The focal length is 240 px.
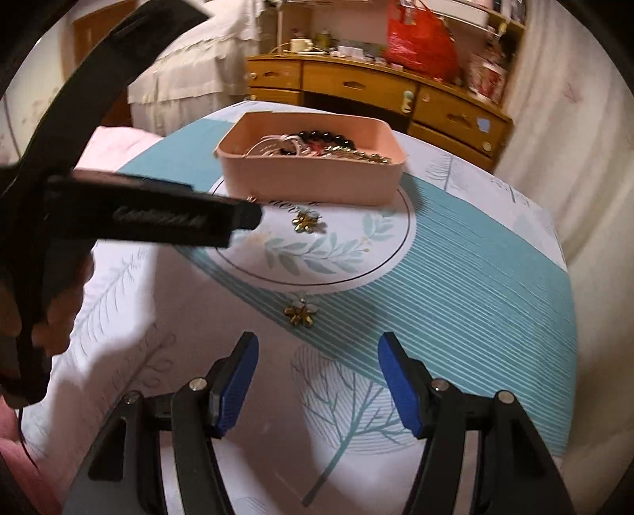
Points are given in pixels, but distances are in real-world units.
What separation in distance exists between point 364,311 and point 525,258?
0.684 ft

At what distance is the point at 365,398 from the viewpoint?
123 millimetres

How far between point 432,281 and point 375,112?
0.883m

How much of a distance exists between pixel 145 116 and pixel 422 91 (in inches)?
79.81

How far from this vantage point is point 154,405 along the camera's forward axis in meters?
0.061

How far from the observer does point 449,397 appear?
0.213ft

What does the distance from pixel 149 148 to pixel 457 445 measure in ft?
1.615

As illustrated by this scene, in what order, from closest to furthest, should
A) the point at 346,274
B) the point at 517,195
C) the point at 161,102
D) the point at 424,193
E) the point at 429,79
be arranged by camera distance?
1. the point at 346,274
2. the point at 424,193
3. the point at 517,195
4. the point at 429,79
5. the point at 161,102

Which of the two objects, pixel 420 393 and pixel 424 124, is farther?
pixel 424 124

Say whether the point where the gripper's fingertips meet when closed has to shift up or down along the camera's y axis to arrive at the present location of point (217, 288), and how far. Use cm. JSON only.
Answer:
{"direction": "up", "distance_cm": 2.5}

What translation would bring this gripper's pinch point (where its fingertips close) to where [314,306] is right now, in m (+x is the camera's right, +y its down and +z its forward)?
(-0.004, -0.015, 0.027)

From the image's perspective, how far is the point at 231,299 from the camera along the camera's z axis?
0.511 feet

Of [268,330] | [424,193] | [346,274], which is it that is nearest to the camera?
[268,330]

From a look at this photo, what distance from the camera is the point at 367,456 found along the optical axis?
0.103 metres

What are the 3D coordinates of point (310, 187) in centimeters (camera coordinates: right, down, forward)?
(-0.6, -7.5, 20.2)

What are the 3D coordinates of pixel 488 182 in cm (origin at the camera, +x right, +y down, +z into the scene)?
(25.8, -13.7, 28.2)

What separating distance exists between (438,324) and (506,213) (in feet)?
0.709

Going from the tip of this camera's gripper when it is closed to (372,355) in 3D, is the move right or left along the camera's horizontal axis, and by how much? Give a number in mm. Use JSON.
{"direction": "right", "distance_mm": 32}

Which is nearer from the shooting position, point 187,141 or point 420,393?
point 420,393

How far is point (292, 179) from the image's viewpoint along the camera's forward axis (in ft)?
0.642

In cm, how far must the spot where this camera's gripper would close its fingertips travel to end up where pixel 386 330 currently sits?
4.7

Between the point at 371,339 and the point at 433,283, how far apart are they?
7.0cm

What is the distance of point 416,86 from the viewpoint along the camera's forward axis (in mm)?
607

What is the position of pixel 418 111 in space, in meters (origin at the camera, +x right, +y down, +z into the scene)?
(0.361, -0.581, 0.675)

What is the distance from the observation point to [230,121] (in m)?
0.345

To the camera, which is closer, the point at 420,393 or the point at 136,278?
the point at 420,393

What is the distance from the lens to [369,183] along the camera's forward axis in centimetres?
19.7
